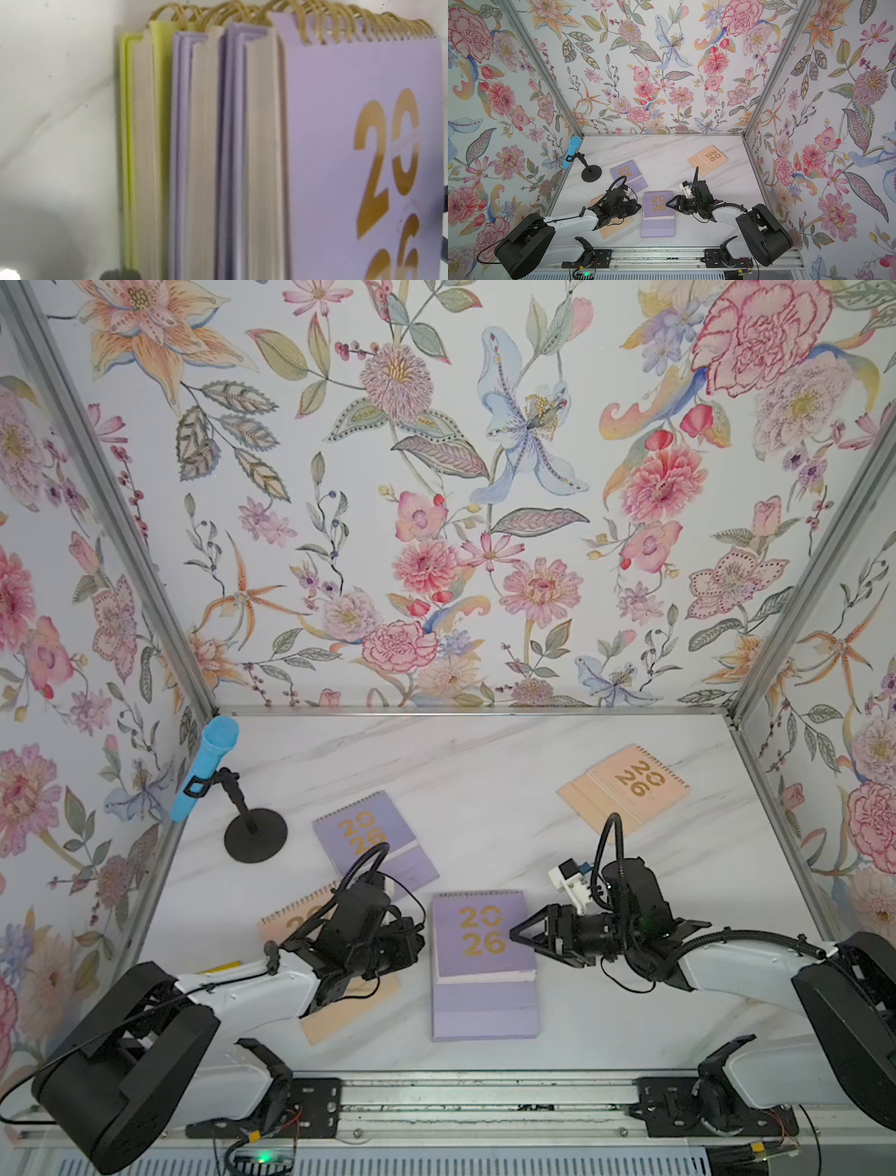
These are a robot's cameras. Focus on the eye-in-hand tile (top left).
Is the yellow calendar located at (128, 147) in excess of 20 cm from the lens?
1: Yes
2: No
2
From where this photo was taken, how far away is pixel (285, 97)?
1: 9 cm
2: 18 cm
1
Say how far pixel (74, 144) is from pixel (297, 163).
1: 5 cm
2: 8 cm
1
